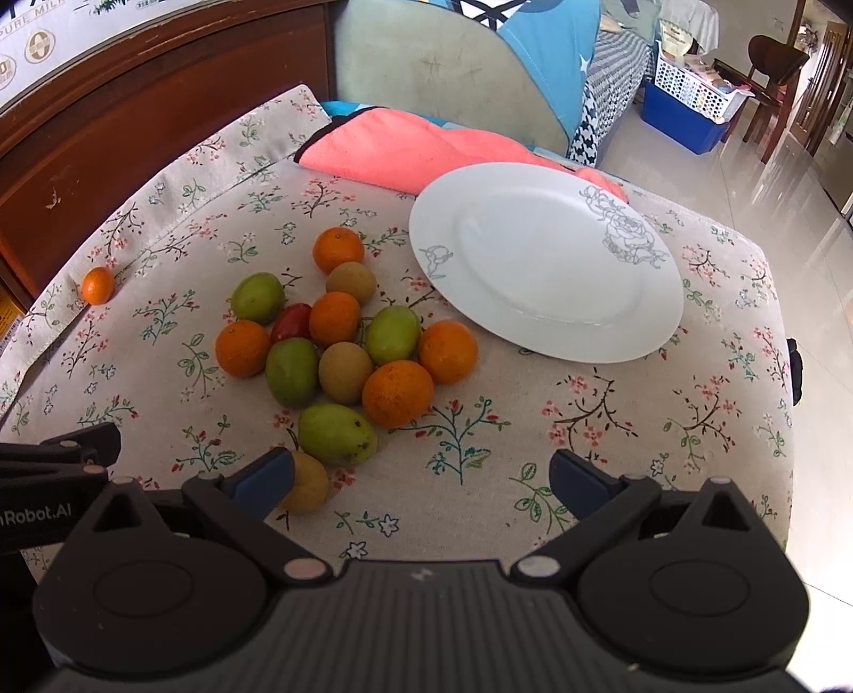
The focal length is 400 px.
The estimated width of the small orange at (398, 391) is 1.3 inches.
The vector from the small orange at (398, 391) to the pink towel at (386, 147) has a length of 9.3 inches.
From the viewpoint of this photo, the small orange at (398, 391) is 6.9 inches away.
